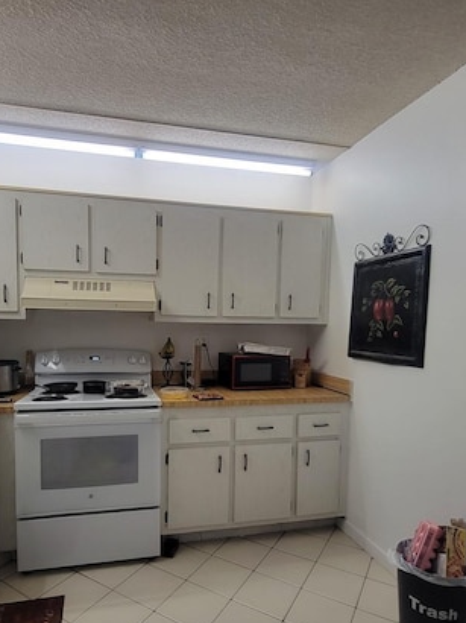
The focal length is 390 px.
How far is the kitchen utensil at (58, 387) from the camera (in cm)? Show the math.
Opposite edges: (43, 388), (77, 386)
Real size ≈ 22.6 cm
Apparent size = √((77 − 43)² + (388 − 386)²) = 34 px
Depth = focal length × real size / apparent size = 390 × 22.6 / 34 = 259.2 cm
